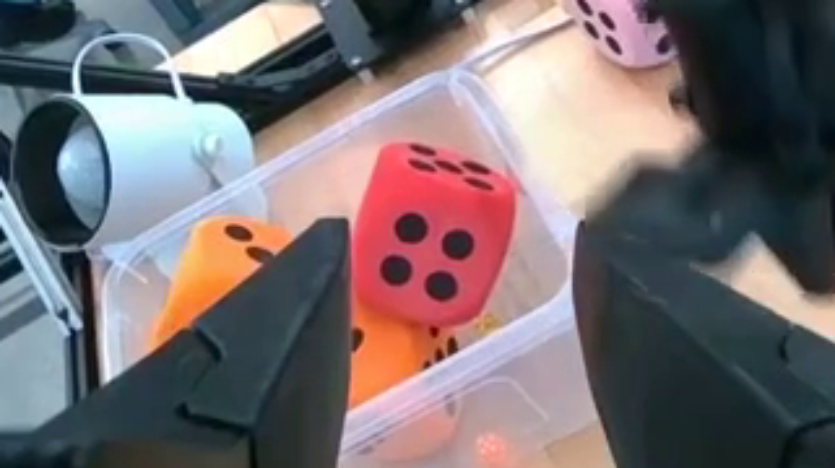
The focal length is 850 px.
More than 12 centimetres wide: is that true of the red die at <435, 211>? no
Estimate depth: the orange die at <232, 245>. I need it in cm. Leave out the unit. 47.2
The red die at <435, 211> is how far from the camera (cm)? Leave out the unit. 44.2
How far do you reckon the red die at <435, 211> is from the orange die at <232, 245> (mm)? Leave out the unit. 118
